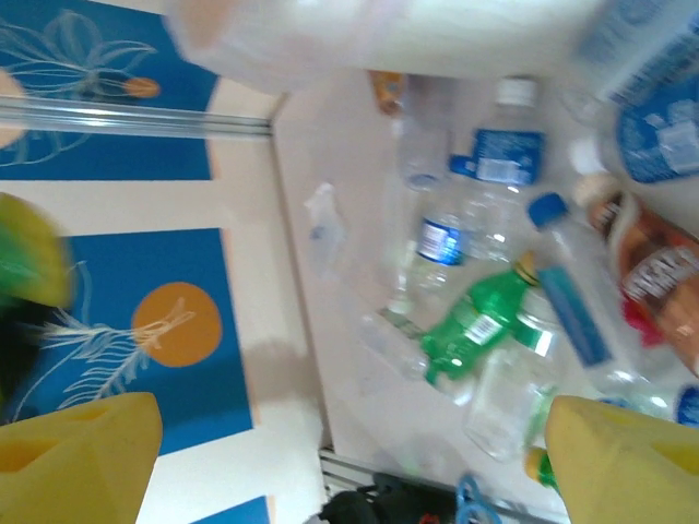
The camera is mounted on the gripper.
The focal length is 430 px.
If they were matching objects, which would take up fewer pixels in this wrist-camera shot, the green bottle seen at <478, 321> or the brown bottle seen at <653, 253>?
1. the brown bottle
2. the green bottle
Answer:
2
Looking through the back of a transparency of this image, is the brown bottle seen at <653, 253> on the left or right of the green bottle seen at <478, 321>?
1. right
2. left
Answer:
2
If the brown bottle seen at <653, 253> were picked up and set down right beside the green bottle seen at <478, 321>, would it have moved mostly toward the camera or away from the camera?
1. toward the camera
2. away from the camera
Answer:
2
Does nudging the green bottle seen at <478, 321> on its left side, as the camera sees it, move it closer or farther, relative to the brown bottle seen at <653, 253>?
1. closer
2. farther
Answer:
1
